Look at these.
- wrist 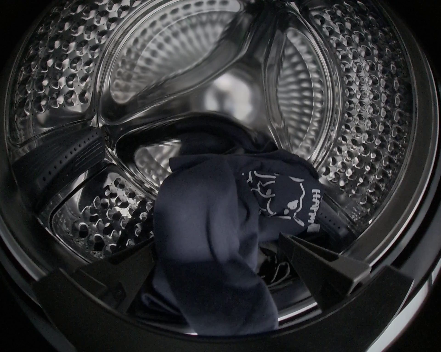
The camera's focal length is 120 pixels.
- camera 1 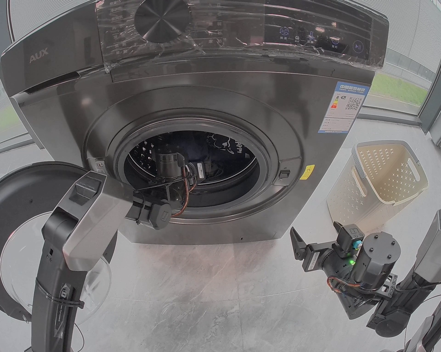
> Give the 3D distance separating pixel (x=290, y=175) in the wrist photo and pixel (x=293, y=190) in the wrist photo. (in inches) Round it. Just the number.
1
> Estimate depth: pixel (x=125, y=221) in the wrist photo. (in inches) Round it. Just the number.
7
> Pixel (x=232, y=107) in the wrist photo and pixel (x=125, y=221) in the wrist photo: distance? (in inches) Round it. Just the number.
10
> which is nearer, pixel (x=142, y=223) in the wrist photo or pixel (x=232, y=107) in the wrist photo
pixel (x=232, y=107) in the wrist photo
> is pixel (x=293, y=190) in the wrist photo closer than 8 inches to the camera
yep
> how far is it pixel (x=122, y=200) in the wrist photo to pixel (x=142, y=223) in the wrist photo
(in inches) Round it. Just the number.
2
